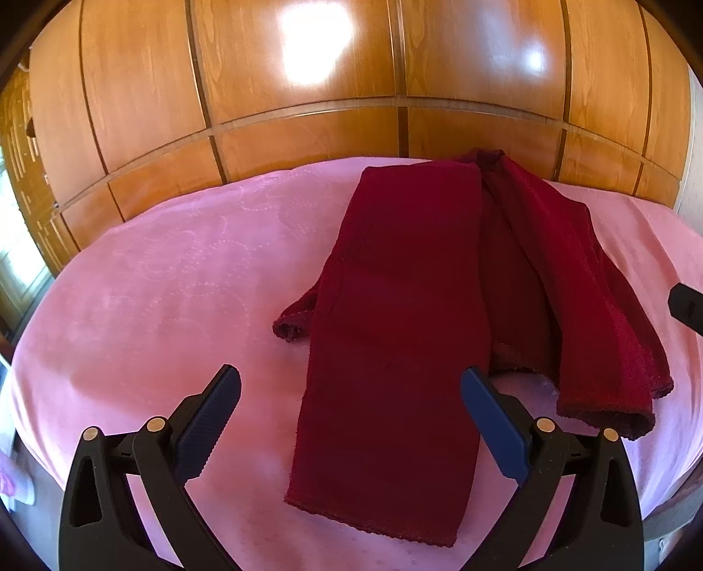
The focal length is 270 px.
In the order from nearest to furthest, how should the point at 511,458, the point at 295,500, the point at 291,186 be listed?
the point at 511,458, the point at 295,500, the point at 291,186

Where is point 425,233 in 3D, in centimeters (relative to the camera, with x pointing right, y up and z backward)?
(6.4, 5.0, -22.2)

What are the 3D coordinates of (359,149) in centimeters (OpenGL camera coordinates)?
(1.7, 27.5, -47.2)

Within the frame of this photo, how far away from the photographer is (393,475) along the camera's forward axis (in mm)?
107

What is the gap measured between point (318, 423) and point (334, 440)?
0.01 m

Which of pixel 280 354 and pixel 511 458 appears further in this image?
pixel 280 354

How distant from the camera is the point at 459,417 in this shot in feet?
0.40

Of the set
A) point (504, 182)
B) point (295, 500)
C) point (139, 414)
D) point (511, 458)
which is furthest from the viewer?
point (504, 182)

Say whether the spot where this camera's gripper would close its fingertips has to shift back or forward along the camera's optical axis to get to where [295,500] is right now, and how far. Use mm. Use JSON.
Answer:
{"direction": "back", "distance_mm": 32}

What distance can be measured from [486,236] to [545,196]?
0.16 meters

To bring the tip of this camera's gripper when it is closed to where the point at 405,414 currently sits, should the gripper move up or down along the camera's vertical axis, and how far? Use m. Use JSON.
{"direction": "down", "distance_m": 0.027}

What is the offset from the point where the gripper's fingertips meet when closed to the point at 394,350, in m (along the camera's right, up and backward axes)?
(0.024, 0.003, -0.013)

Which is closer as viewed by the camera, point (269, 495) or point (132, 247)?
point (269, 495)

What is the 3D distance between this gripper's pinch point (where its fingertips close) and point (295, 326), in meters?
0.07

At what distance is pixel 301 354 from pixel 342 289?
0.203ft

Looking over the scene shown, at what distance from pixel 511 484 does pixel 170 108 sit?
74.1 cm

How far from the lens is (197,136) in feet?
1.41

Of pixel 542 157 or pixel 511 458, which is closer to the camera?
pixel 511 458

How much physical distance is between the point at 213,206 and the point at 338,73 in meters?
0.33

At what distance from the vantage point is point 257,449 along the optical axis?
0.468ft

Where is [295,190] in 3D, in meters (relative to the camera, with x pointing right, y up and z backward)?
(-0.087, 0.158, -0.397)

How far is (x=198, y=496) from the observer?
0.11 metres

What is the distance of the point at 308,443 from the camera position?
0.12 m

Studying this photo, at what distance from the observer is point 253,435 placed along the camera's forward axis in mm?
149

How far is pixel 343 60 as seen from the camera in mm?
349

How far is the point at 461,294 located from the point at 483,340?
0.04m

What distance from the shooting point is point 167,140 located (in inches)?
16.62
